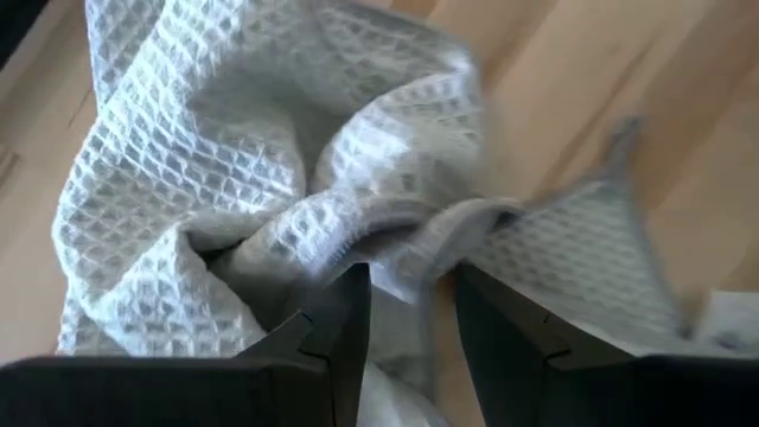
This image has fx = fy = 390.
Prompt: What lateral offset do the fingertips have to make up to be aligned with the far-middle towel near (237, 178) (cm)? Leave out the unit. Count left as positive.
Response: 6.4

Prompt: How far in front of the tool tip does the far-middle towel near (237, 178) sit along the gripper's axis, ignoring sideways offset (cm)? Leave out the unit.
Response: 4.2

